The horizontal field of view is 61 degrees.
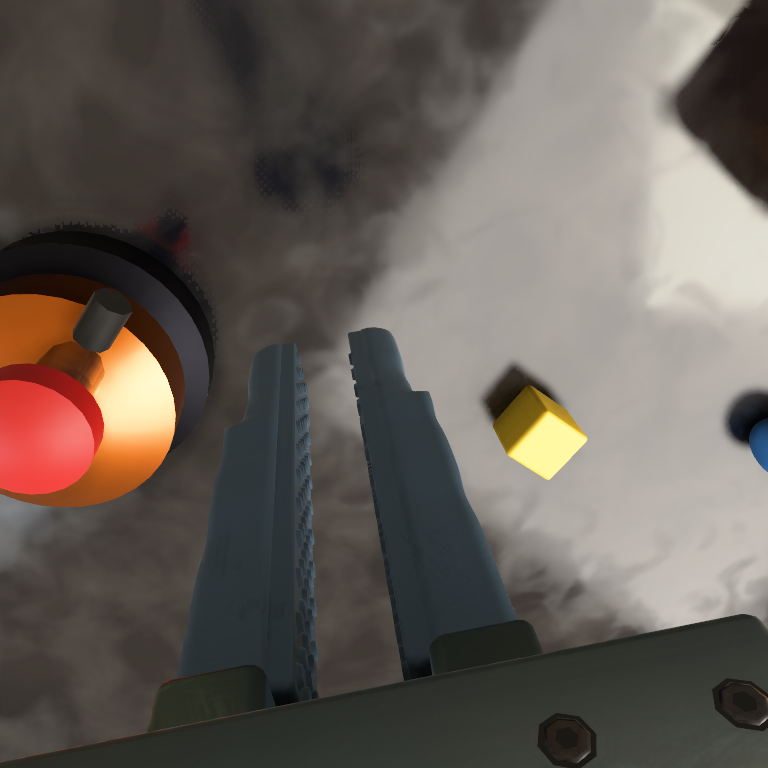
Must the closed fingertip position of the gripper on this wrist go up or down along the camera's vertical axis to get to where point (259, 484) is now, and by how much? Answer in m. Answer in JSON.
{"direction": "down", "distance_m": 0.021}

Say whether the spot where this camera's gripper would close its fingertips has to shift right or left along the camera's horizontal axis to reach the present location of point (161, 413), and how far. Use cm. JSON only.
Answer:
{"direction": "left", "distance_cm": 6.4}

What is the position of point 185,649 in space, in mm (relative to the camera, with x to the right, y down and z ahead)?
(-25, 33, 81)

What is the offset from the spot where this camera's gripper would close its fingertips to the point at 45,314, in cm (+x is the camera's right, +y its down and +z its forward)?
(-9.4, -1.8, 4.1)

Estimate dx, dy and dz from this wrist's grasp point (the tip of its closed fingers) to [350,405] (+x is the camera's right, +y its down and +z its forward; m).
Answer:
(-0.001, 0.014, 0.129)

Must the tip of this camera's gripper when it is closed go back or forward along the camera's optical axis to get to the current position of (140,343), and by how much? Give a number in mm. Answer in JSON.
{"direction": "forward", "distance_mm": 52}

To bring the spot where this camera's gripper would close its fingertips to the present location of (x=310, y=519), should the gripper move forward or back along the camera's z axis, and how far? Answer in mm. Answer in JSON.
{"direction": "back", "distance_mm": 48}

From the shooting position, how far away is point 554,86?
0.245 metres

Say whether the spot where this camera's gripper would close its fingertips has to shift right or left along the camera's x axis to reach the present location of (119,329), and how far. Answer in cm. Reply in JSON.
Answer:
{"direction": "left", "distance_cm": 6.7}

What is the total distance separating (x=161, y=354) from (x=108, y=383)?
0.069 ft

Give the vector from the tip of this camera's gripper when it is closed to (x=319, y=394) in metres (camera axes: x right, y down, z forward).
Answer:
(-0.014, 0.009, 0.125)

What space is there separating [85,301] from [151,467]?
0.212 ft

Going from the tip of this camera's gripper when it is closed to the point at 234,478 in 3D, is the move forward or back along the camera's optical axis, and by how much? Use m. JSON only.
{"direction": "back", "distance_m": 0.056}

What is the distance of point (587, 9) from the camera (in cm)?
23.5

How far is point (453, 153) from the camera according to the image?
25.2 centimetres

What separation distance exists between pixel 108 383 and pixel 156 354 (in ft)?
0.061

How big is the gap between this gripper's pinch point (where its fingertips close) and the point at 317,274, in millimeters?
108

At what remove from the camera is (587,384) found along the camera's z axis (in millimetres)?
306

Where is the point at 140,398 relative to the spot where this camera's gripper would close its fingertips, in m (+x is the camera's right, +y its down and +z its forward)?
(-0.069, 0.010, 0.056)

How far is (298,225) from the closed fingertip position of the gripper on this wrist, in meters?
0.109
